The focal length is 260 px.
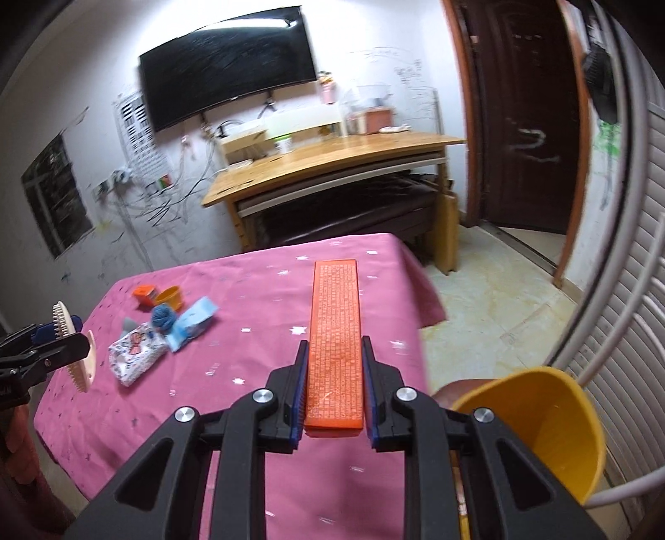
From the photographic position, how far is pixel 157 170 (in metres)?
1.179

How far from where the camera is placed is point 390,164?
0.965m

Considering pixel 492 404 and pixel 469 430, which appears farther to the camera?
pixel 492 404

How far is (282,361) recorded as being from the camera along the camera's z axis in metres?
0.203

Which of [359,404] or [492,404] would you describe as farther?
[492,404]

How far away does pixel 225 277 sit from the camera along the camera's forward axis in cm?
33.2

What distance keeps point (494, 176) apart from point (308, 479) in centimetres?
195.8

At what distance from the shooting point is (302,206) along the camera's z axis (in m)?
1.244

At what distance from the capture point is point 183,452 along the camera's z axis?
47 millimetres

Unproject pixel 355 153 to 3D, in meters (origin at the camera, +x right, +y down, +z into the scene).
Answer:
(0.089, -0.461, 0.934)

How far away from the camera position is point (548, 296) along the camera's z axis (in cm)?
104.1

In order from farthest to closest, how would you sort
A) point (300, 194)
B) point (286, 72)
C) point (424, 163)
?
1. point (286, 72)
2. point (424, 163)
3. point (300, 194)

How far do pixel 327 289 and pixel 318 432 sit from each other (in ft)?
0.226

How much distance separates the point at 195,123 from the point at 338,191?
3.060ft

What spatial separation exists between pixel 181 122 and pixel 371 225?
48.21 inches

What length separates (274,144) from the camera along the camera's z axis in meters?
1.350

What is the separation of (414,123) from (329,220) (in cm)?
113.7

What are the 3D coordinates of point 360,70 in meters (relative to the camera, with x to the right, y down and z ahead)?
(0.175, -1.269, 1.256)

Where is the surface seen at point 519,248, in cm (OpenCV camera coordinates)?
(125.8, -16.1, 139.3)

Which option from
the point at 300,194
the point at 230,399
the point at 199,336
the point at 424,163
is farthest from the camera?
the point at 424,163

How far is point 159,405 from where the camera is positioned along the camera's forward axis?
175mm

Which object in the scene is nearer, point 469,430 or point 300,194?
point 469,430

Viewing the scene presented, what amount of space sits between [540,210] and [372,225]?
1453mm
